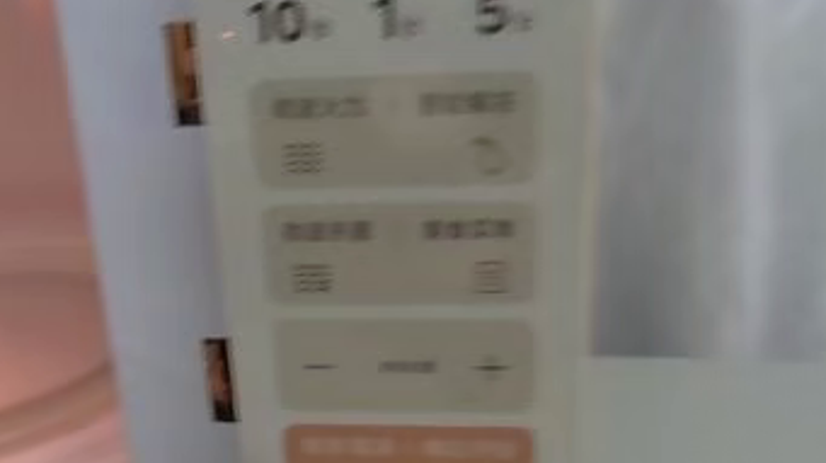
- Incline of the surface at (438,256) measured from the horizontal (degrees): 88
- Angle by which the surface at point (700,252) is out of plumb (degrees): 1
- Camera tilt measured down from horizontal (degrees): 19
